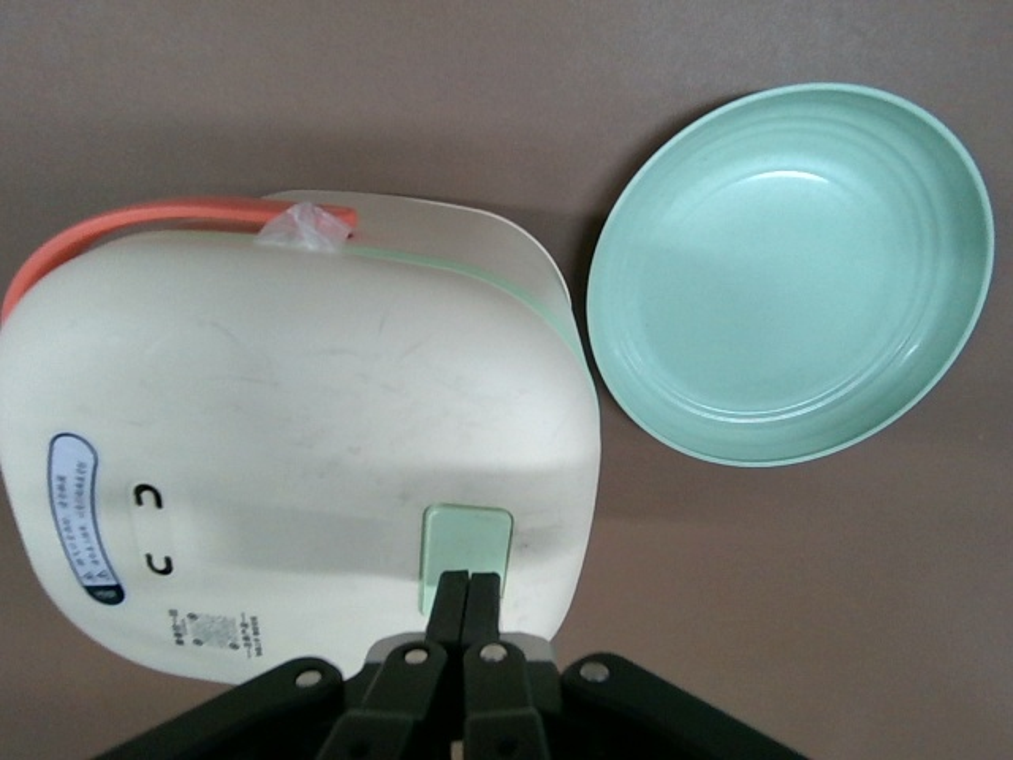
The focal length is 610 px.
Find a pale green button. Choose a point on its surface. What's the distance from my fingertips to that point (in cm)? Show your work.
Where the fingertips would meet: pixel (475, 590), depth ~ 15.5 cm
Pale green button: pixel (469, 542), depth ~ 17.8 cm
Ahead = object depth - fingertip depth = 17.8 - 15.5 = 2.3 cm
Right of the fingertips ~ -0.3 cm
Down from the fingertips ~ -0.6 cm
Straight-line distance = sqrt(ahead**2 + right**2 + down**2) = sqrt(2.3**2 + (-0.3)**2 + (-0.6)**2) = 2.4 cm
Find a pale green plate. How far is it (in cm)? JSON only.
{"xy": [790, 269], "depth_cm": 32.0}
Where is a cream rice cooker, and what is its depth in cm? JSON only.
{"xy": [303, 475], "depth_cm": 17.0}
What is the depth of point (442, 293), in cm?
16.5
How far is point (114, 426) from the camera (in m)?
0.166
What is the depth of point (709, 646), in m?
0.443
